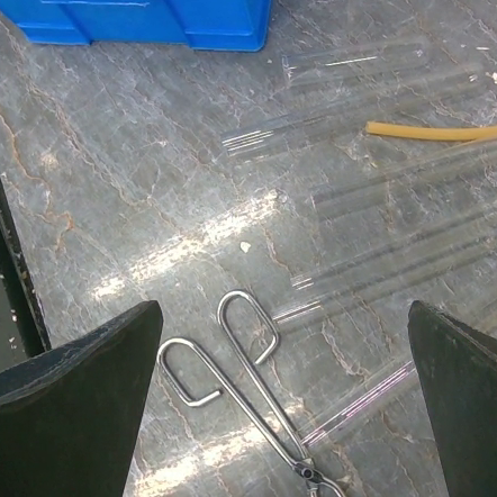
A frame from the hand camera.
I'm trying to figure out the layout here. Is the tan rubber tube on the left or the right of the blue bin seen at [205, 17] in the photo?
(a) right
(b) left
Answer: (a)
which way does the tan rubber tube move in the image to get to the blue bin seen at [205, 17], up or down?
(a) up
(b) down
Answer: (a)
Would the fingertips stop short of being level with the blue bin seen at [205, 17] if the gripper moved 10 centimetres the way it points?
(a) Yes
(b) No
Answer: (a)
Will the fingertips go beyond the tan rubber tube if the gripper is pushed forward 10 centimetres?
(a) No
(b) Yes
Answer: (a)
